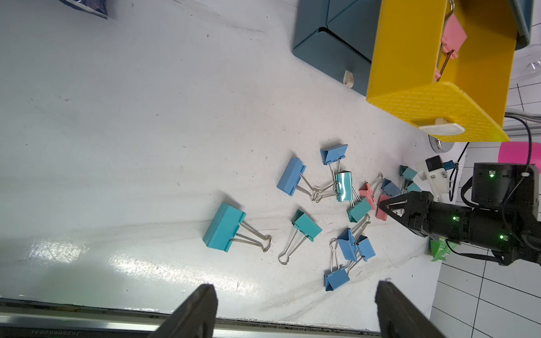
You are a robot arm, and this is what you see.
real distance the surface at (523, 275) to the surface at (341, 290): 60 centimeters.
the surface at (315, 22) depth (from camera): 27 centimeters.
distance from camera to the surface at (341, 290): 41 centimeters.
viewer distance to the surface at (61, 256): 21 centimeters.
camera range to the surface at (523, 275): 53 centimeters.
